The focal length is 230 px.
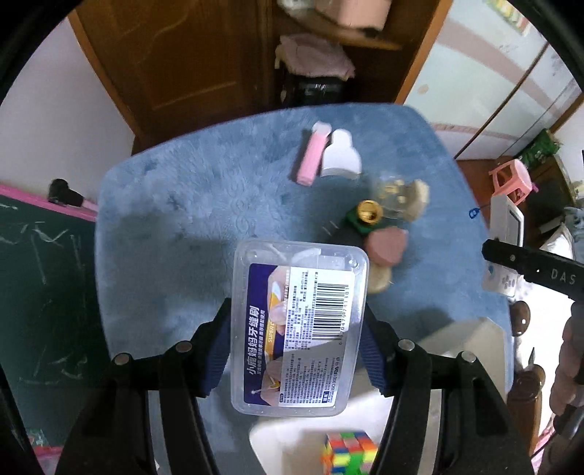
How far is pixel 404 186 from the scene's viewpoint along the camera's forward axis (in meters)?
0.276

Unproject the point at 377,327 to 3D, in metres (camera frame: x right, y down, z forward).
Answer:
(0.036, 0.035, 0.086)

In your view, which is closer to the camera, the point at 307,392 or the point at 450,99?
the point at 307,392

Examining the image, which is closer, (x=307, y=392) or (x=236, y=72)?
(x=307, y=392)

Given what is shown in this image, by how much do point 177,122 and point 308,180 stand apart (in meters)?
1.248

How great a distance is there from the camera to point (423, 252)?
0.274 metres

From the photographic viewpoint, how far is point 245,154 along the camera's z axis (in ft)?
0.995

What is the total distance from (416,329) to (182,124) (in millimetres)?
1453

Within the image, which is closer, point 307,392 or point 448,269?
point 307,392

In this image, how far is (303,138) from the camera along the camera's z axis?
1.034 ft

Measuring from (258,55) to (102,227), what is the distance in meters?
1.074

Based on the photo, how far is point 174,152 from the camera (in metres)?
0.303

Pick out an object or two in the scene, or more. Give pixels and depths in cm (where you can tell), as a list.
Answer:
- pink rounded case (387, 247): 24.9 cm
- gold cap (367, 216): 24.6 cm
- pink ridged bar (312, 159): 28.1 cm
- multicoloured puzzle cube (349, 453)
- white bin (292, 439)

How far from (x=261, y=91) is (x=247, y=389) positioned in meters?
1.353

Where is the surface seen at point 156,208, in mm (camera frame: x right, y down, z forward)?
(-195, -52, 275)

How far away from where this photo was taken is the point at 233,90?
1001 mm

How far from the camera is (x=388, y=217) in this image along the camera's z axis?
0.923 feet

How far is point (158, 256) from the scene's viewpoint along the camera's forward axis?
10.14 inches
